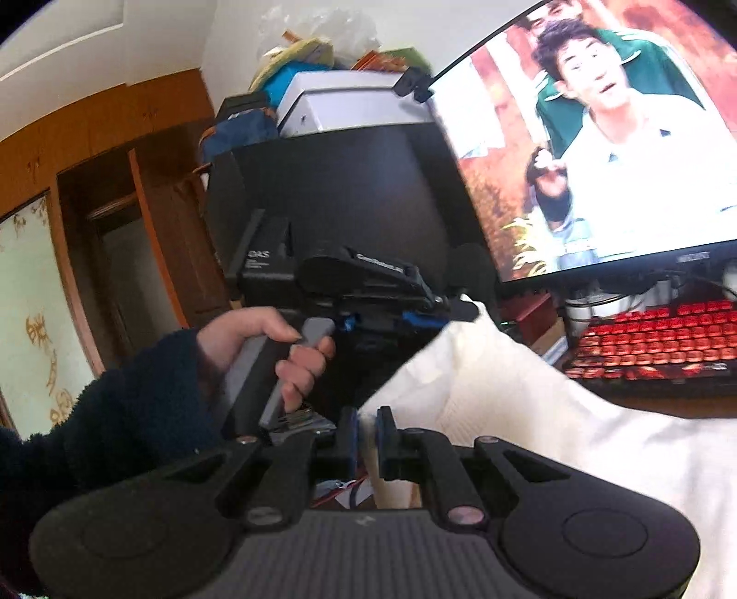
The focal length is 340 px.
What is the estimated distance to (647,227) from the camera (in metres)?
0.260

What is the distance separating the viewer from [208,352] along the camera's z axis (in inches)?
9.22

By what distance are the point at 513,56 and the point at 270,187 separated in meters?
0.361

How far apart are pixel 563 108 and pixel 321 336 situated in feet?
1.202

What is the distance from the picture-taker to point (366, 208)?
468 millimetres

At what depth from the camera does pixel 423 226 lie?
50.7 centimetres

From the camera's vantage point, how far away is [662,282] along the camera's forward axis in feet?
1.038

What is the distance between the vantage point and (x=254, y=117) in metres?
0.436

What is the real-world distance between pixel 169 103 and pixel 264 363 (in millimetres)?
1895

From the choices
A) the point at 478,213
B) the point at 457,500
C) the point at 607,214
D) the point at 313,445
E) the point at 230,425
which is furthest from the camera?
the point at 478,213

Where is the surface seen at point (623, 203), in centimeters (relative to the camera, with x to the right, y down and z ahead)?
(27.4, -13.9, 27.4)

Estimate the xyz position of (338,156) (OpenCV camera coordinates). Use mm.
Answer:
(-43, -255, 449)

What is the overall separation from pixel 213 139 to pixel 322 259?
364mm

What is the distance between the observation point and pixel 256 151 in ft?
1.288

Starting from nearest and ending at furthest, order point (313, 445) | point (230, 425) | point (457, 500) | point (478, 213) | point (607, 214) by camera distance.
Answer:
point (457, 500) → point (313, 445) → point (230, 425) → point (607, 214) → point (478, 213)

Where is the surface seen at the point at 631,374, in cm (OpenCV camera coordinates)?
(23.8, 3.7, 24.3)

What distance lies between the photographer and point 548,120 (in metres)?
0.307

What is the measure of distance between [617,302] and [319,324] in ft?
1.151

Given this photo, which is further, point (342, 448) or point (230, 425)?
point (230, 425)

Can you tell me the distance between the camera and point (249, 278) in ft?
0.784

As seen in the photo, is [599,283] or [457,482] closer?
[457,482]

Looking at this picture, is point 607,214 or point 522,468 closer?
point 522,468

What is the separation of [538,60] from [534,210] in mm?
200
